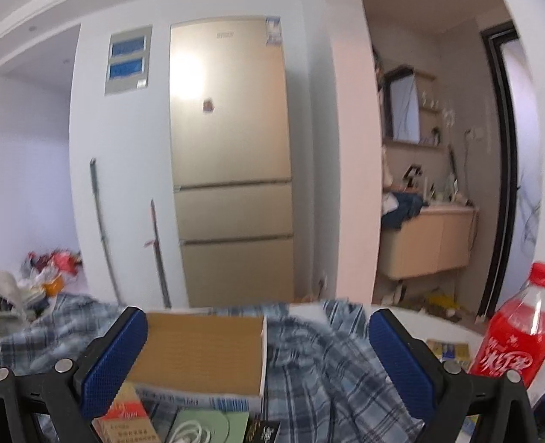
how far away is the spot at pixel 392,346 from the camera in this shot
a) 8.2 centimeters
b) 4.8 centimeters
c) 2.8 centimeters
a)
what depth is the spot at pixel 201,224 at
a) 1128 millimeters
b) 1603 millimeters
a)
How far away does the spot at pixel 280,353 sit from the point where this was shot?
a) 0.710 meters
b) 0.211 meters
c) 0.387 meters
c)
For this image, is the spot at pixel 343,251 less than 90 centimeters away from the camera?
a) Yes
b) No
b)
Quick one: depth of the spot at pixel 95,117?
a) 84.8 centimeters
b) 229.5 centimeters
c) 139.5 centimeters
c)
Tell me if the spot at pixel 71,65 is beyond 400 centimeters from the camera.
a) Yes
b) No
b)
